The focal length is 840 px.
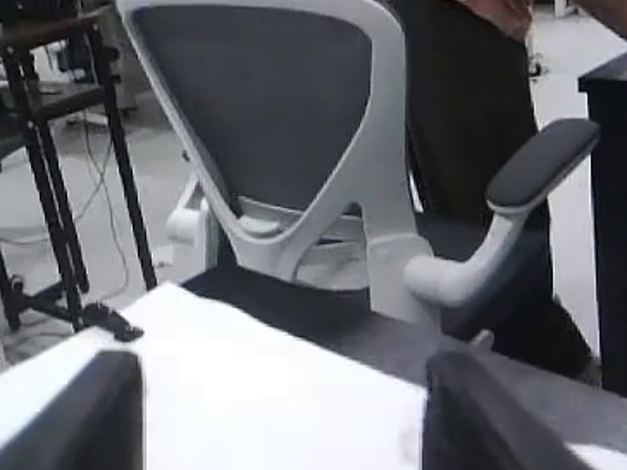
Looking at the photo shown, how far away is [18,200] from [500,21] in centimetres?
225.0

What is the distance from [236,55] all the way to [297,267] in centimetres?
32.7

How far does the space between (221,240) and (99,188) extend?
75.32 inches

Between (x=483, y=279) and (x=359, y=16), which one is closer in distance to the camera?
(x=359, y=16)

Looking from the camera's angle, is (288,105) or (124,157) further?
(124,157)

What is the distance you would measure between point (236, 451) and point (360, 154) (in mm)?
578

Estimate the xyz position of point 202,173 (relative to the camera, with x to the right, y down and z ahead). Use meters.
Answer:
(-0.175, -0.098, 1.318)

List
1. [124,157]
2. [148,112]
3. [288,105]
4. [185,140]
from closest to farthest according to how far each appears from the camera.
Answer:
[288,105]
[185,140]
[124,157]
[148,112]

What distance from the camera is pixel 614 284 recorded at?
145.4 centimetres

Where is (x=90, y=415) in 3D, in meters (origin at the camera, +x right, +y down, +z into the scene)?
(-0.025, 0.020, 0.095)

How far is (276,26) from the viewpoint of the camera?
102.7cm

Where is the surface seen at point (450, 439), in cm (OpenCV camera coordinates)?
(1.7, 2.5, 10.7)

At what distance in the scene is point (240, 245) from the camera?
128.7cm

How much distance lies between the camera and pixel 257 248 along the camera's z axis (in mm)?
1255

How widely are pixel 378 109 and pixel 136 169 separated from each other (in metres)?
2.56

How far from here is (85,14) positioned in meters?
2.01

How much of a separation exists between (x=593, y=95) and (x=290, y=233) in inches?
20.76

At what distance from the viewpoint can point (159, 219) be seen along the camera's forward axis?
9.652ft

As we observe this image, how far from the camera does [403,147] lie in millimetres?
1106

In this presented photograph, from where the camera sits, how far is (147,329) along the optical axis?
776 mm

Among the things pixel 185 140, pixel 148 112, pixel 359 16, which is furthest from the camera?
pixel 148 112

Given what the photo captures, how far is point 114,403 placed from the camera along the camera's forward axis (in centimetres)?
10.0

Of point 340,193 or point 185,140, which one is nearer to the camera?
point 340,193
